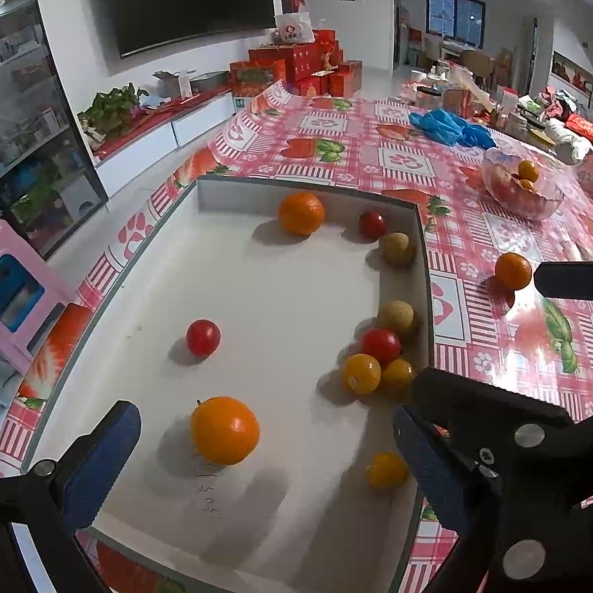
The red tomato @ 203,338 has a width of 0.8 inches.
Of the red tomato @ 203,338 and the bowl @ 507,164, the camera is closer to the red tomato.
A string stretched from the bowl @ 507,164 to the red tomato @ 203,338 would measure 18.1 inches.
